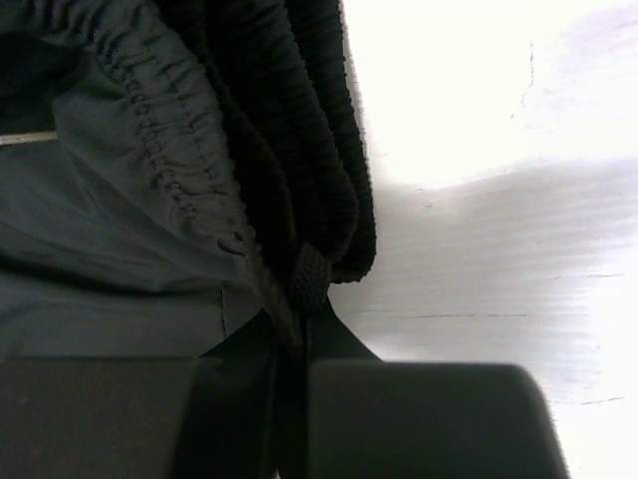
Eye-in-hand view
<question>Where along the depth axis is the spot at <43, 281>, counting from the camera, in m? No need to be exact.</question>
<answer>Roughly 0.19 meters.</answer>
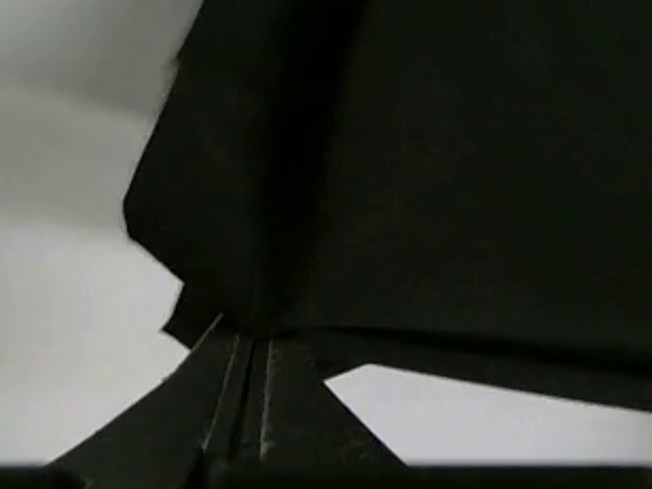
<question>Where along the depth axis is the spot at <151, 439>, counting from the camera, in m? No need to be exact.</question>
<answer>Roughly 0.09 meters.</answer>
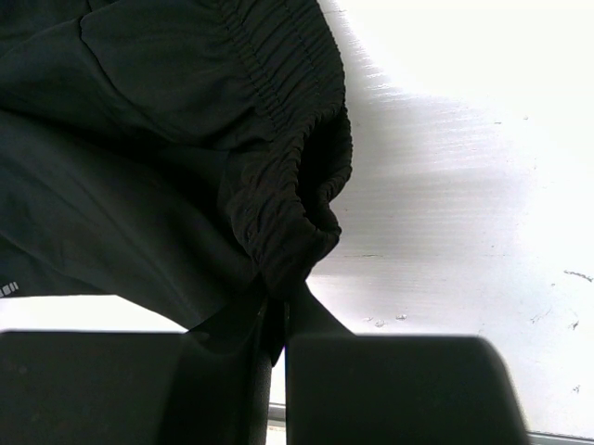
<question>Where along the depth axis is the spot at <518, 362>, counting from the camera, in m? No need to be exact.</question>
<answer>Roughly 0.24 meters.</answer>
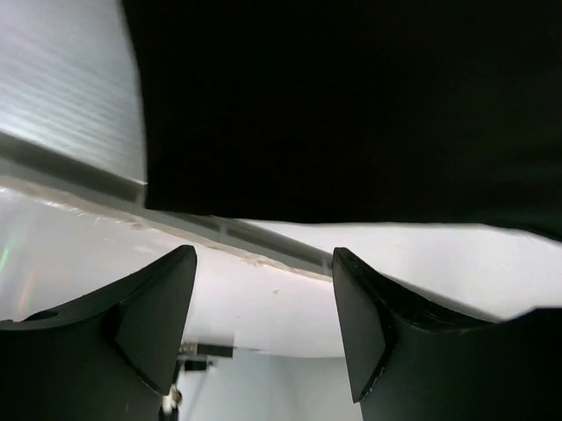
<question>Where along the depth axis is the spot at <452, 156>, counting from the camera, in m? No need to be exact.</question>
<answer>Roughly 0.12 meters.</answer>
